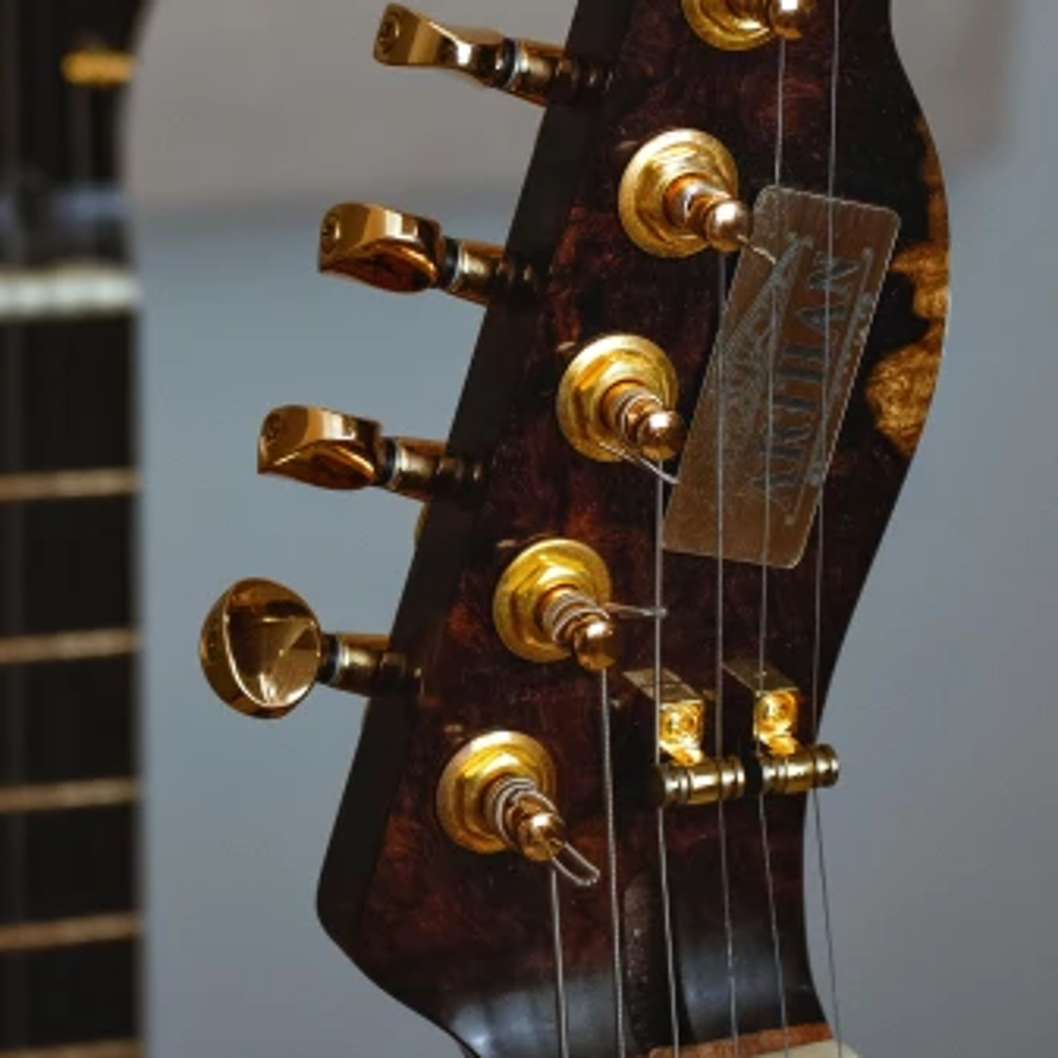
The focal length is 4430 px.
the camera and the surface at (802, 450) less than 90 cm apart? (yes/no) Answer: Yes
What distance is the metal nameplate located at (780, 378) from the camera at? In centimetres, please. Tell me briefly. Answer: I'd say 51.3 cm.
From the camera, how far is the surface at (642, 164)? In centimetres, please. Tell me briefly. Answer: 49.9 cm or so.
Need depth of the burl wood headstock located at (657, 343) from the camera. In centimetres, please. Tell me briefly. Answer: Roughly 50.7 cm from the viewpoint.
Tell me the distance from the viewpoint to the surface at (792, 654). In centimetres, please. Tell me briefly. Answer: I'd say 53.0 cm.
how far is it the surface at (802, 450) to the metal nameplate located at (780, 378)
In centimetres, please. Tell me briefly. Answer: Looks like 1.0 cm.
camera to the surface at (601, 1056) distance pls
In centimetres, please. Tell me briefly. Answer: I'd say 53.1 cm.
